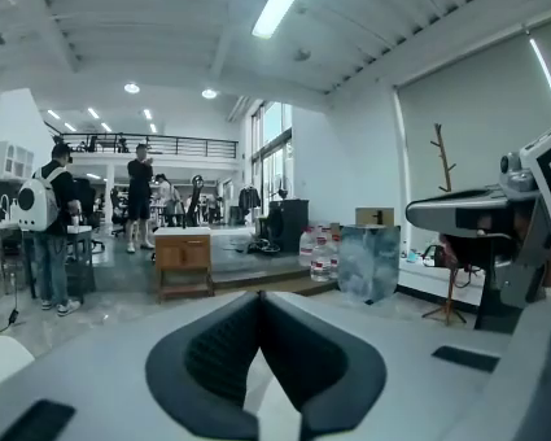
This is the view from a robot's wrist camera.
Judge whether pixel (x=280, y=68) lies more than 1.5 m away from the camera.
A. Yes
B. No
A
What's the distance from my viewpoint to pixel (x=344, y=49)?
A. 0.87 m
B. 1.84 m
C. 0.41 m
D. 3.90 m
B
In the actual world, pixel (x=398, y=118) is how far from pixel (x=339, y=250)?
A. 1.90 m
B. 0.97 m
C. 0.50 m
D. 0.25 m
A
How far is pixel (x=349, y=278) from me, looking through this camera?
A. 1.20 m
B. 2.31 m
B
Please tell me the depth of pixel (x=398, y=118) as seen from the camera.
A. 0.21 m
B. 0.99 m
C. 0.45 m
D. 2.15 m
D
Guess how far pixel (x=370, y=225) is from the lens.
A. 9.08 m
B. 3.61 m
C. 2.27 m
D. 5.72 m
C
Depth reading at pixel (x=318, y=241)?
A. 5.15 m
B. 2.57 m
B
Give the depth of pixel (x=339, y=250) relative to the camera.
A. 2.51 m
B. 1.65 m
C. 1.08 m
A
